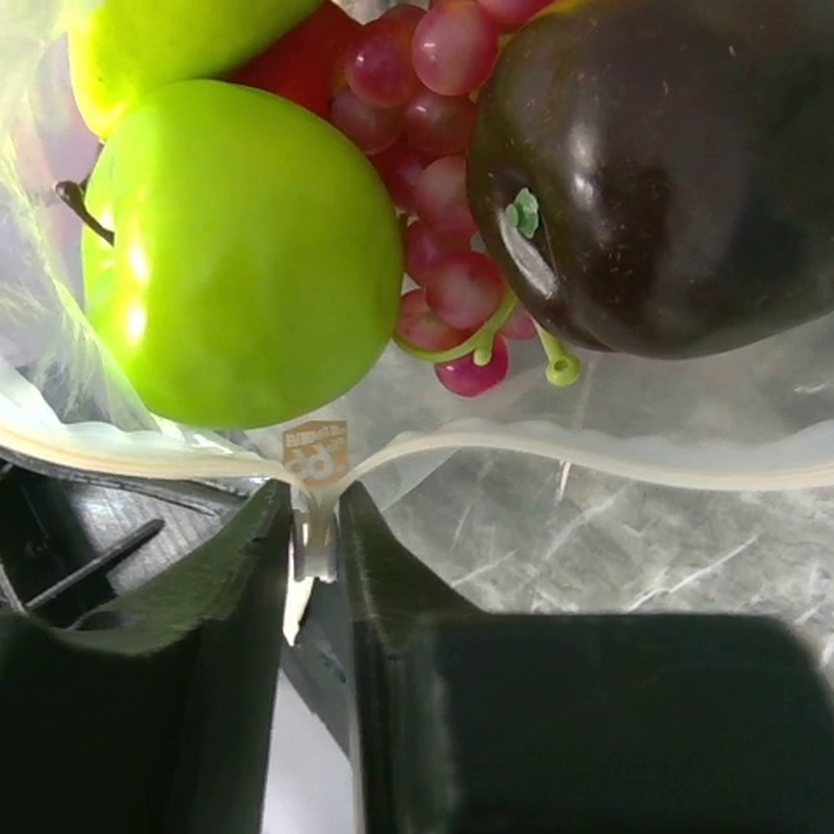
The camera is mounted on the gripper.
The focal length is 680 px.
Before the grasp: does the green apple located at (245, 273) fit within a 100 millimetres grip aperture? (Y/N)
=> Y
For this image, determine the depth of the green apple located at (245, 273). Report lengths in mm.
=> Approx. 141 millimetres
